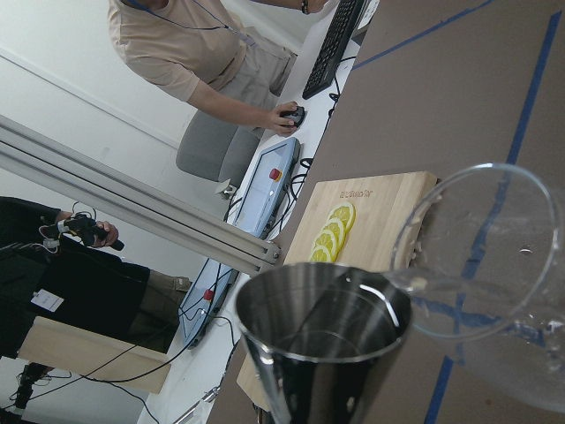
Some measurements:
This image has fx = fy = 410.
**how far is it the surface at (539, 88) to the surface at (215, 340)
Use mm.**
I'd say 880 millimeters.

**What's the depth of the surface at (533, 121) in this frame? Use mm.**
It's roughly 377 millimeters from the lens.

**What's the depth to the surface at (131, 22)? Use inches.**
Estimated at 49.1 inches.

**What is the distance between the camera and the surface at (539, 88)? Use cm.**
Its depth is about 38.7 centimeters.

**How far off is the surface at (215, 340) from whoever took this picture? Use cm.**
About 103.1 centimeters from the camera.

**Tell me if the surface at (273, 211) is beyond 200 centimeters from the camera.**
No.

